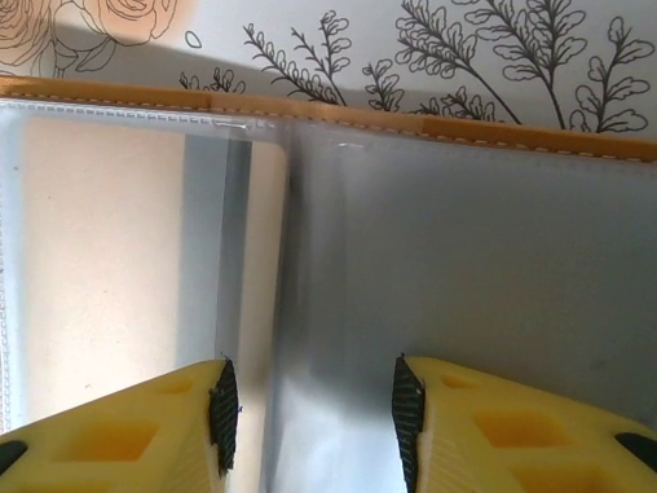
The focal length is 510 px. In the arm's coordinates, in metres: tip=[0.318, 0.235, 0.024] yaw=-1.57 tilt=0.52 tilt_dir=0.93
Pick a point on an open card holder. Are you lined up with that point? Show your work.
Open card holder: pixel (476, 267)
Spot straight below the gripper: (328, 368)
Offset right in the picture ≈ 0.026 m
Offset up in the picture ≈ 0.023 m
Picture right, in the arm's axes = (cos(yaw), sin(yaw)) = (cos(-1.57), sin(-1.57)) = (0.001, -1.000)
Picture up, in the arm's axes = (-sin(yaw), cos(yaw)) = (1.000, 0.001)
Move = offset right · picture right + offset up · picture up = 0.026 · (0.001, -1.000) + 0.023 · (1.000, 0.001) = (0.023, -0.026) m
Goal = tip + move = (0.318, 0.235) + (0.023, -0.026) = (0.341, 0.209) m
Distance to move = √(0.023² + (-0.026)²) = 0.035 m
Lined up (within 0.02 m)? 0.035 ≥ 0.02, so no
